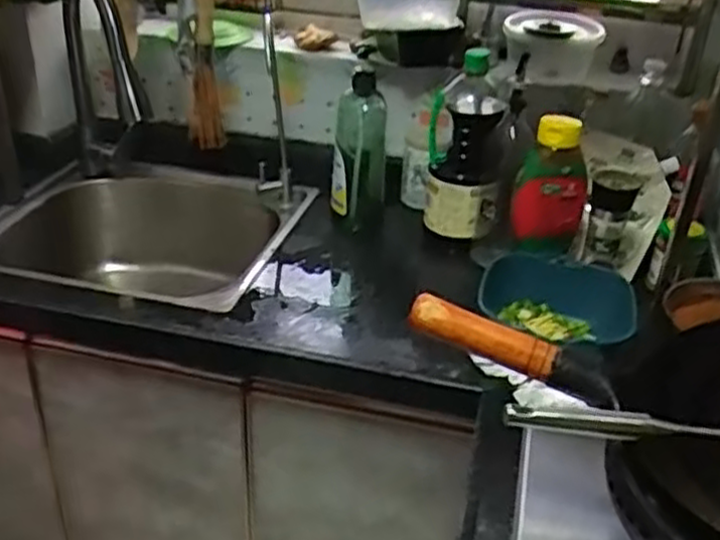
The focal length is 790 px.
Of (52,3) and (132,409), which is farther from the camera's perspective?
(52,3)

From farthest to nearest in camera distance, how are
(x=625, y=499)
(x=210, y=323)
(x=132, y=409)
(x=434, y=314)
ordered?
(x=132, y=409) > (x=210, y=323) > (x=434, y=314) > (x=625, y=499)

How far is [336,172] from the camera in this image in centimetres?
116.3

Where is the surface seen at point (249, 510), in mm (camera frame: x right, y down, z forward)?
(-164, 356, 1165)

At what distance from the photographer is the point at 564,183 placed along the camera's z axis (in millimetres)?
989

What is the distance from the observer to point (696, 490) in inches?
25.42

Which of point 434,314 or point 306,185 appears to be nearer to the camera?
point 434,314

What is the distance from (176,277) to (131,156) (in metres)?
0.238

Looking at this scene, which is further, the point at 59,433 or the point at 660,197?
the point at 59,433

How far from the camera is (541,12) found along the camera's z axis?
3.912ft

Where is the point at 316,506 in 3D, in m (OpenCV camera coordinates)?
(-0.061, 0.334, 1.112)

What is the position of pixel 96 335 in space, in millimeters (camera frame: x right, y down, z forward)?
(-349, 87, 1041)

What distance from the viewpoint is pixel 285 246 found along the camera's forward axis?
1207mm

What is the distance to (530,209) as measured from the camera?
1017 mm

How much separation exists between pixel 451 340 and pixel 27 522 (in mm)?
1002

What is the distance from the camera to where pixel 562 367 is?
26.52 inches

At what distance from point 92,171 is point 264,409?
0.626 metres

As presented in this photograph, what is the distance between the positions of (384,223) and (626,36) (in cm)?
47.6

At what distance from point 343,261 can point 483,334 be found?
0.585m

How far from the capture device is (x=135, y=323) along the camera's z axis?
987 millimetres

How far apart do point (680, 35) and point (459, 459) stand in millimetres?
735

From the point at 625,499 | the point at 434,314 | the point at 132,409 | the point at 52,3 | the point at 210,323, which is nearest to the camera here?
the point at 625,499

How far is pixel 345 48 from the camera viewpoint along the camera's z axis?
130.6 centimetres
